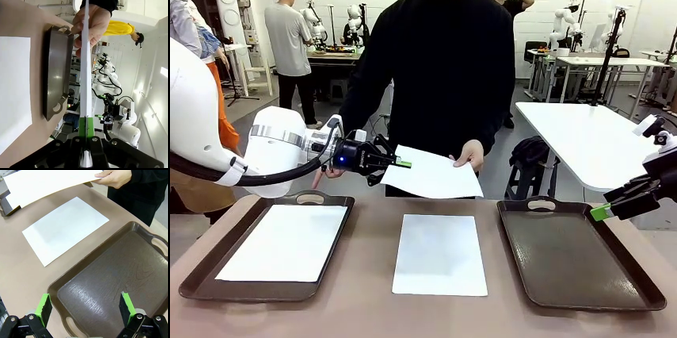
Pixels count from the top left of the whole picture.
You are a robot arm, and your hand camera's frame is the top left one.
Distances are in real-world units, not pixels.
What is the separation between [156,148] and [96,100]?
163.6 centimetres

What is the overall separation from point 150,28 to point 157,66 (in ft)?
3.849

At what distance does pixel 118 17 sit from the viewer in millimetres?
3025

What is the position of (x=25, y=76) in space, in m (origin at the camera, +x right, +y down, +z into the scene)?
(-0.175, -0.025, 0.352)

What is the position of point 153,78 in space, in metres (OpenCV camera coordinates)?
(1.781, -0.163, 2.886)

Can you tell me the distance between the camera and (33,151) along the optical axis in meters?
0.452

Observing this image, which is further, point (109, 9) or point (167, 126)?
point (167, 126)

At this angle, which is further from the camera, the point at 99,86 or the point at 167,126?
the point at 99,86

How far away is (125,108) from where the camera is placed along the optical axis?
0.587 metres

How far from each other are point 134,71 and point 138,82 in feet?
1.654

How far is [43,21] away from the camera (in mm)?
388

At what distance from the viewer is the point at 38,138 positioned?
0.500 m

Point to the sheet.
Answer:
(85, 67)

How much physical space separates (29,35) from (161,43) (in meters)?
3.061

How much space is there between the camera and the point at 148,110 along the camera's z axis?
9.493 ft

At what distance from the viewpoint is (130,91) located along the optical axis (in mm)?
4764

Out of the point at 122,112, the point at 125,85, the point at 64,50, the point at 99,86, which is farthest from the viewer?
the point at 125,85

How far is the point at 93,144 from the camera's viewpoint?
0.093m
